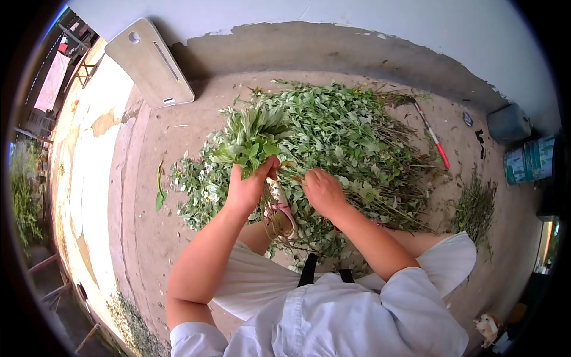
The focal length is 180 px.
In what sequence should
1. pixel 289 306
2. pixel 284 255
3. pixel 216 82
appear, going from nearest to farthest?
pixel 289 306 → pixel 284 255 → pixel 216 82

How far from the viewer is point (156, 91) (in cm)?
74.5

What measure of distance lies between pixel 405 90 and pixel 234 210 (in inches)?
39.08

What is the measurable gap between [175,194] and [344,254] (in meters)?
0.854

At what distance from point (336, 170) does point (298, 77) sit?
0.517m

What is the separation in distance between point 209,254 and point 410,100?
41.09 inches

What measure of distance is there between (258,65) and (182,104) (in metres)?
0.488

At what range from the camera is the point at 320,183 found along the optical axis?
1.172 feet

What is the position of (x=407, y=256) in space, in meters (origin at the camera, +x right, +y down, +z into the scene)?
(0.242, 0.169, 0.287)

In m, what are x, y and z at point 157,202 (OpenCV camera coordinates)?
(-0.712, 0.155, 0.790)

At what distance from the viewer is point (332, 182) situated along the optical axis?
369 millimetres

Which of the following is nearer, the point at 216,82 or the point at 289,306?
the point at 289,306

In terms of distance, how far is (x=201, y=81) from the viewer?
0.857 metres

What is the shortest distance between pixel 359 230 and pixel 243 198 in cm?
22.6

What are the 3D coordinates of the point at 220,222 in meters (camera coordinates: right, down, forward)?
(-0.101, 0.071, 0.250)

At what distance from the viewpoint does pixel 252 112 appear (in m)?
0.242

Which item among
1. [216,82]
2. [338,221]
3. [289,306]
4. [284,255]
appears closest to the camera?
[289,306]

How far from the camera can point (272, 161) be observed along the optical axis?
292 mm

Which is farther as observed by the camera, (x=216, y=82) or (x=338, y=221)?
(x=216, y=82)

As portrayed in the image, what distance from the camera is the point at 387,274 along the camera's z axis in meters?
0.296

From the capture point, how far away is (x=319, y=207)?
0.361m

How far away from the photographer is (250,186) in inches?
10.37

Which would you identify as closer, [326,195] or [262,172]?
[262,172]
